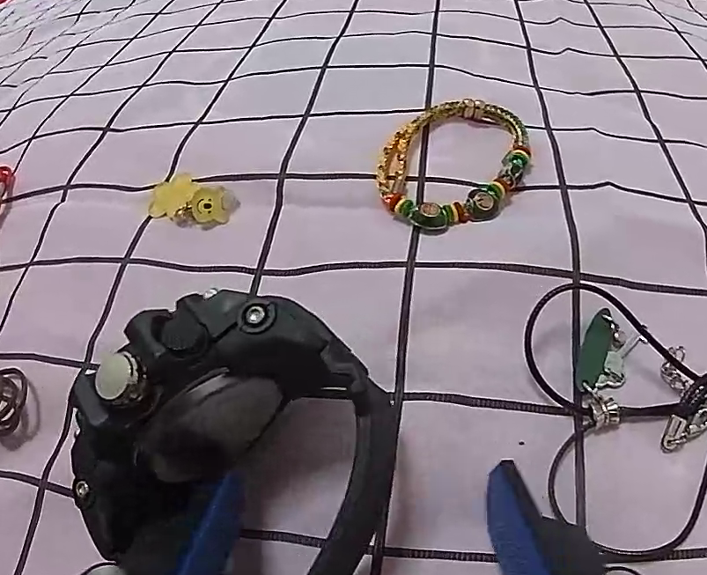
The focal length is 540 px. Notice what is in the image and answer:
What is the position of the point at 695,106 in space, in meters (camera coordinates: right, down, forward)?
(0.151, -0.086, 0.198)

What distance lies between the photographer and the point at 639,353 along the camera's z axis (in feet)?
0.416

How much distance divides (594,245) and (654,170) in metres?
0.051

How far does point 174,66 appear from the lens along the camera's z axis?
259mm

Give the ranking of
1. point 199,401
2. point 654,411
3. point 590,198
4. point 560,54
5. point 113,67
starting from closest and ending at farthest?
point 199,401 → point 654,411 → point 590,198 → point 560,54 → point 113,67

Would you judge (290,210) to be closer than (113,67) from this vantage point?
Yes

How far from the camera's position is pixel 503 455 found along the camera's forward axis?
4.54 inches

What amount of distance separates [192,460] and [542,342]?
89 mm

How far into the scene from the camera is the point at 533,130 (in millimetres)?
190

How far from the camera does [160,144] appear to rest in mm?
209

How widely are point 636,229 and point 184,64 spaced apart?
0.227 m

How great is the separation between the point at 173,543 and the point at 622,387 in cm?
10.8

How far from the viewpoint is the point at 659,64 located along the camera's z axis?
22.3cm

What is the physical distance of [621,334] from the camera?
0.131 m

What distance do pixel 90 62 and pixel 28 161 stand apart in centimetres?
10.5

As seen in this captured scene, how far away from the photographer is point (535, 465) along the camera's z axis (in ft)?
0.370

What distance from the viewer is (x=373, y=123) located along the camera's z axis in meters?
0.199

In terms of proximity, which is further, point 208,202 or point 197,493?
point 208,202

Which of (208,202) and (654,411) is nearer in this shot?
(654,411)

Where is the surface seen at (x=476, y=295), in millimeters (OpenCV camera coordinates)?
(33, 2, 144)

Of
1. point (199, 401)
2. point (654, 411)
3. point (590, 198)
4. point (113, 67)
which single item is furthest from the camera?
point (113, 67)

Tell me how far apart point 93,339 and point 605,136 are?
0.193m

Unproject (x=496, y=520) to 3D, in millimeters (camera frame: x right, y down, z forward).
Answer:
(29, 47, 101)
